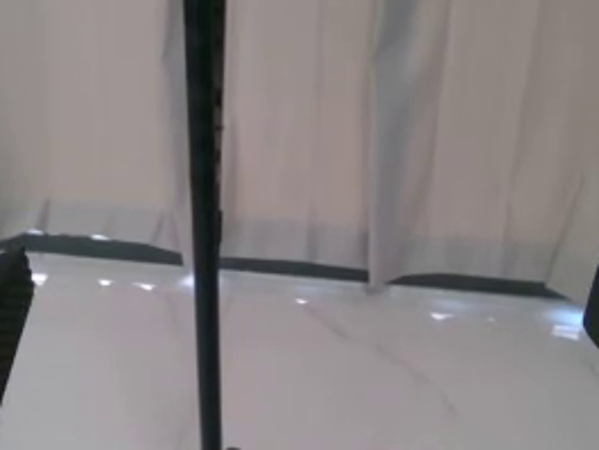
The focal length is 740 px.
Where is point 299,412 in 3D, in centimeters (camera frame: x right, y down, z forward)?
(0.1, 31.9, 121.6)

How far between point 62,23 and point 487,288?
1034mm

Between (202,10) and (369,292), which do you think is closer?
(202,10)

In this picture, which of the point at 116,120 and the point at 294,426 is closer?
the point at 294,426

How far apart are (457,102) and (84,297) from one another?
2.797 feet

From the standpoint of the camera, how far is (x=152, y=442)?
112.6cm

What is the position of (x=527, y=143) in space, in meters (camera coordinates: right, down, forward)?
(0.454, -0.158, 1.508)

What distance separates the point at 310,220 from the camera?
160.7cm

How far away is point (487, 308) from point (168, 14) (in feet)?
2.861

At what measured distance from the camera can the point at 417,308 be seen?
1.542m

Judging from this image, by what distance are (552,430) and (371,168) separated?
60.0 centimetres

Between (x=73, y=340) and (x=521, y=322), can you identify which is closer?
(x=73, y=340)

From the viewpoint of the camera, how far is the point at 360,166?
60.90 inches

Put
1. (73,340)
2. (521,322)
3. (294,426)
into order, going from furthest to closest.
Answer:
(521,322) → (73,340) → (294,426)

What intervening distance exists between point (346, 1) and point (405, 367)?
0.693m

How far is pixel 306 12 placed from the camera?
1433 mm

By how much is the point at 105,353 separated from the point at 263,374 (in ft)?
0.981

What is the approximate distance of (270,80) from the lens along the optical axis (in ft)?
4.909

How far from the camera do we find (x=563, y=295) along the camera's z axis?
1.543m

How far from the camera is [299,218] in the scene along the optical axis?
5.283 feet

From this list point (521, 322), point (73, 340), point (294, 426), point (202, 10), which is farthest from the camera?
point (521, 322)

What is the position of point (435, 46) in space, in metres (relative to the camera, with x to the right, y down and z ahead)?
(0.256, -0.335, 1.443)

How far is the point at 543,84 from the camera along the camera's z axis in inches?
57.35
